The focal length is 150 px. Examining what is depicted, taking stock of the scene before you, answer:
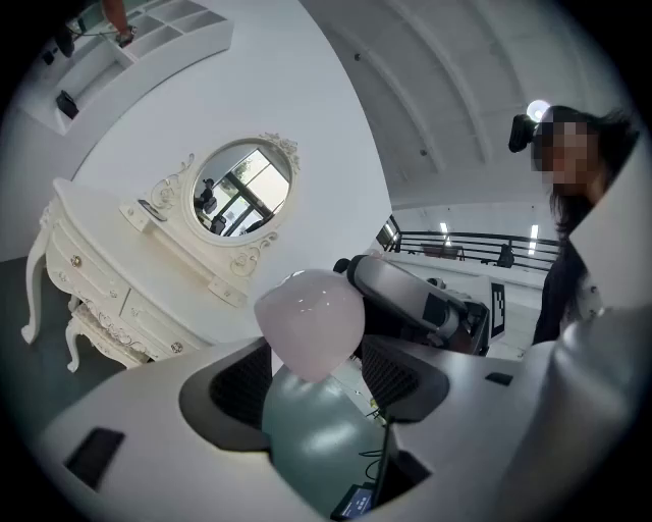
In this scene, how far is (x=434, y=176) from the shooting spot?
3343 millimetres

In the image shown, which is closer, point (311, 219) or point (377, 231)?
point (311, 219)

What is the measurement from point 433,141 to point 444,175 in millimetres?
943

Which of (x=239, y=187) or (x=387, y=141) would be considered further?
(x=387, y=141)

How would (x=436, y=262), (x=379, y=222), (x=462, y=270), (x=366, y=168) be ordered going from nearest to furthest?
(x=366, y=168) → (x=379, y=222) → (x=462, y=270) → (x=436, y=262)

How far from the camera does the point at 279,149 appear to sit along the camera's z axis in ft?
2.327

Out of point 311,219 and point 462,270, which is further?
point 462,270

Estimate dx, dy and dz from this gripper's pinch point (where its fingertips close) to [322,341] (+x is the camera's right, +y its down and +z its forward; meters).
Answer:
(-0.010, -0.006, -0.026)

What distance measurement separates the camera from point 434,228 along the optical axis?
4.675 m

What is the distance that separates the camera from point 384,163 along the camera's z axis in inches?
160.37

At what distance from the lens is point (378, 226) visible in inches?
47.83

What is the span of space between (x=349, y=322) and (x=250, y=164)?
0.914m

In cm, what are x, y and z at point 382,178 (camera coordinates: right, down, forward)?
(48.7, -69.1, 117.9)

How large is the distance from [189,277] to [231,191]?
466 mm

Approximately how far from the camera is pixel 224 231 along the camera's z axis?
0.684 m

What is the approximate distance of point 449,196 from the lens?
3302 millimetres

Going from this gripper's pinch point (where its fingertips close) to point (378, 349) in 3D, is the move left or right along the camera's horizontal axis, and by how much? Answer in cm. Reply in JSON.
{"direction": "right", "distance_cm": 2.2}

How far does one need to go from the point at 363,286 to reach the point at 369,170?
4.123 feet

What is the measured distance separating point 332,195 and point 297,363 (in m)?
0.969

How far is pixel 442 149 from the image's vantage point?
9.123 ft

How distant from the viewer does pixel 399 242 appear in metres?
3.745

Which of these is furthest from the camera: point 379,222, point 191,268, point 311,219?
point 379,222

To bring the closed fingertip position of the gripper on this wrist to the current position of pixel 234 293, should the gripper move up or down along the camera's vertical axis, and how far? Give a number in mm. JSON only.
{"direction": "down", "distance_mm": 97}

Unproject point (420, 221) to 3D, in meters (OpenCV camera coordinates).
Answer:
(3.409, -1.367, 4.935)

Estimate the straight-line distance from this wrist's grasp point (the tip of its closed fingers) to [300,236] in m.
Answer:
0.785

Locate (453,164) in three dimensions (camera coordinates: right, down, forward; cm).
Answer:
(321.7, -238.7, 280.5)

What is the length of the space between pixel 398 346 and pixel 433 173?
4.930 m
